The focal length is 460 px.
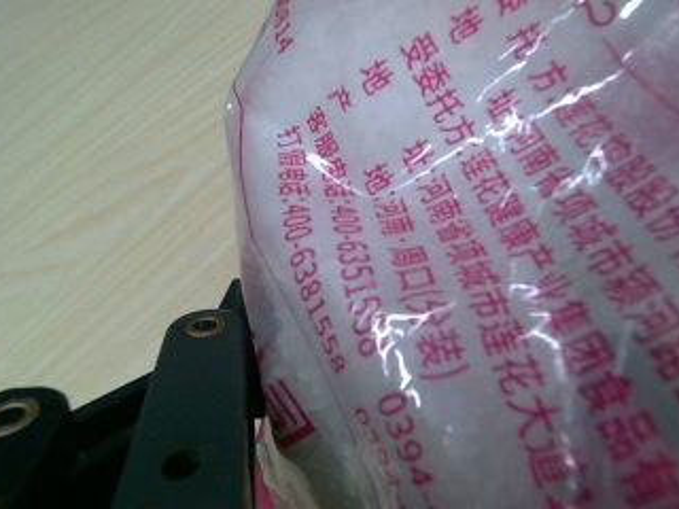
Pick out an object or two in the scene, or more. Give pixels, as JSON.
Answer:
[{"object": "bag", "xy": [544, 244]}]

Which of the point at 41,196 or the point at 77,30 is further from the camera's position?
the point at 77,30

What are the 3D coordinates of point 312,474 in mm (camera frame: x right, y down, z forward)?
(-4, 34, 71)

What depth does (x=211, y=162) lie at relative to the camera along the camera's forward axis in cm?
19.4

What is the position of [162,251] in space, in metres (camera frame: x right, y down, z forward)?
(-0.066, -0.001, 0.175)

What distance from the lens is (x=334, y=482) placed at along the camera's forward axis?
70 mm

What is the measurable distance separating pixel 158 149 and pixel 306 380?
168 millimetres

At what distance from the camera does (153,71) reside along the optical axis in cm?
24.5

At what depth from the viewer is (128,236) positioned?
18.4 centimetres

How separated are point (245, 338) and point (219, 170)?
0.125 meters

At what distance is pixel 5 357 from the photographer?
167 millimetres

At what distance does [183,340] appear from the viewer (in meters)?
0.075

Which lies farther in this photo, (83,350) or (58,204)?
(58,204)

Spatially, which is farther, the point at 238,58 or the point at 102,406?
the point at 238,58

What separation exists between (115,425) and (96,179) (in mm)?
170

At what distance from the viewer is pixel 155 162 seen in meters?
0.204

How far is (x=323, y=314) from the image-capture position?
0.254 ft

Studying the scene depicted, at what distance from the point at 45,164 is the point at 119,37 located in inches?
3.97
